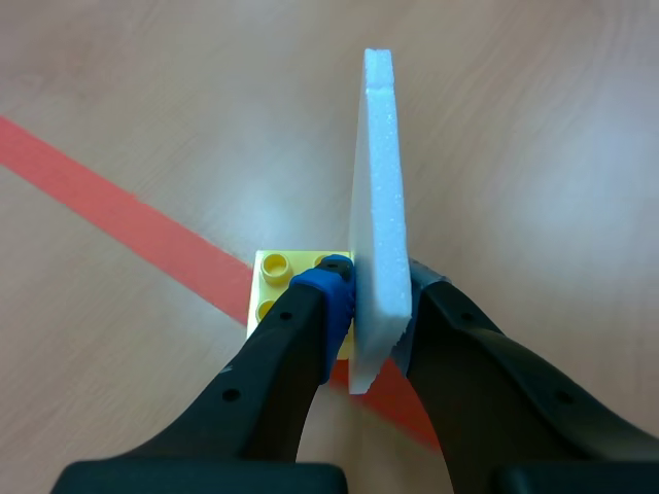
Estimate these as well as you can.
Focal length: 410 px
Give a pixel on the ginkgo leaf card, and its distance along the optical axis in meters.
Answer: can't see any ginkgo leaf card
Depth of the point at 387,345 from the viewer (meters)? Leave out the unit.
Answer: 0.089
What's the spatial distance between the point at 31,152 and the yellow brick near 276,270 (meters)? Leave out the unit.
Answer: 0.141
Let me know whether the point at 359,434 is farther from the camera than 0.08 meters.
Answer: yes
